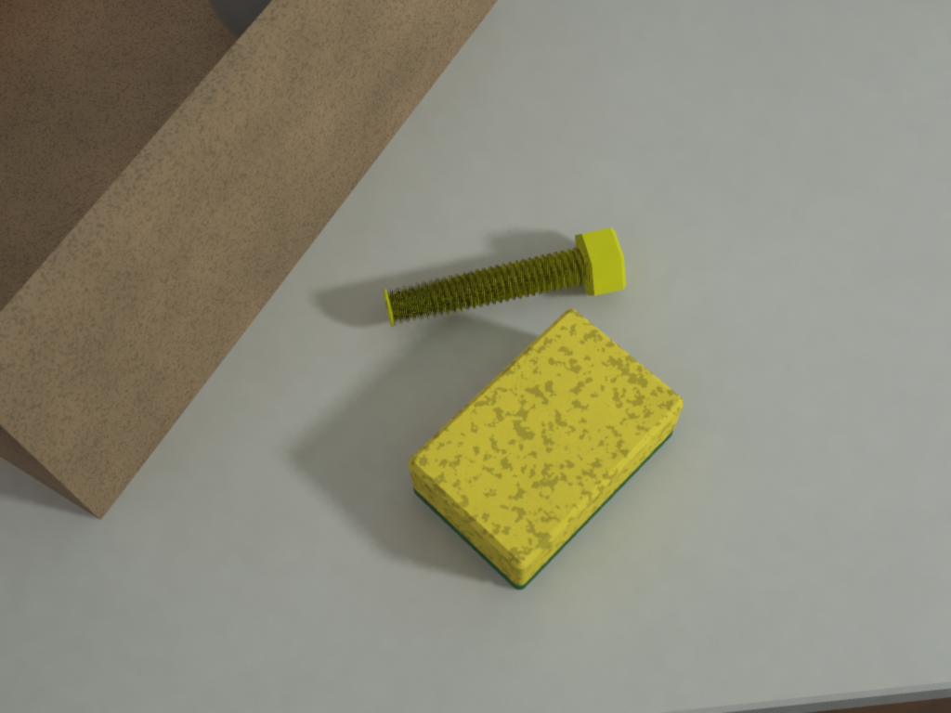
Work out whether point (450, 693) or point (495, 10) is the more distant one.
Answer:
point (495, 10)
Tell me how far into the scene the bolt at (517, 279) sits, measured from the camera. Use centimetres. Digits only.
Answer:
44.3
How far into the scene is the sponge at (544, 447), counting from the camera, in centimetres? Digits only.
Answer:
39.8
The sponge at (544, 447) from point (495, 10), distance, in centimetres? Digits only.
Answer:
23.2
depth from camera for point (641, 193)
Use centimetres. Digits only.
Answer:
48.1
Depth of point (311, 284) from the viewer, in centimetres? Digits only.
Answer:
46.4
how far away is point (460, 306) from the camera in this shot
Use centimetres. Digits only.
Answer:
44.5
